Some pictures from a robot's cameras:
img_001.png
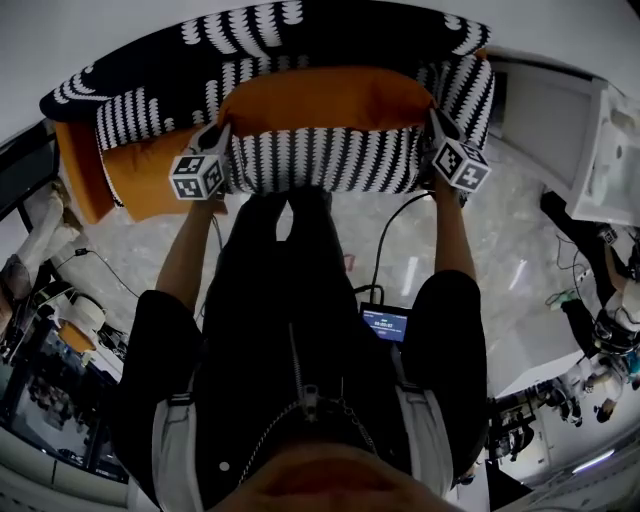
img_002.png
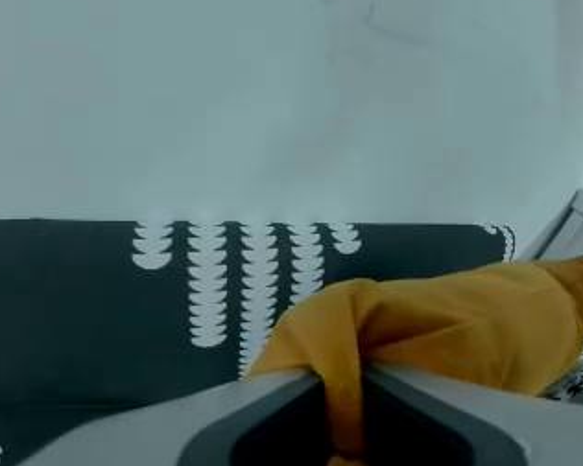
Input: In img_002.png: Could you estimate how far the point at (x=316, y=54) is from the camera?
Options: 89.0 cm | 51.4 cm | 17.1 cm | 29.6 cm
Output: 29.6 cm
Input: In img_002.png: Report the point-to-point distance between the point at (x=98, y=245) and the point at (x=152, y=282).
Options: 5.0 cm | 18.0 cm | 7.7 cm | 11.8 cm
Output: 7.7 cm
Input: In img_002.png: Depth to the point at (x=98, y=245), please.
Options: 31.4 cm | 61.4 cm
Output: 31.4 cm
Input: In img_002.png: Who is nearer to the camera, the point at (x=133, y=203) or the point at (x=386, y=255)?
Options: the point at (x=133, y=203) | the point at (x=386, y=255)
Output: the point at (x=133, y=203)
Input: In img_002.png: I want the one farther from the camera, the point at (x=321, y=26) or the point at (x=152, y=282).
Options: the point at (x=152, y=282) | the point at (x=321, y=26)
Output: the point at (x=152, y=282)
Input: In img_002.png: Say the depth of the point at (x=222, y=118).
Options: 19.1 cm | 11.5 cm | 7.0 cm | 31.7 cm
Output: 31.7 cm
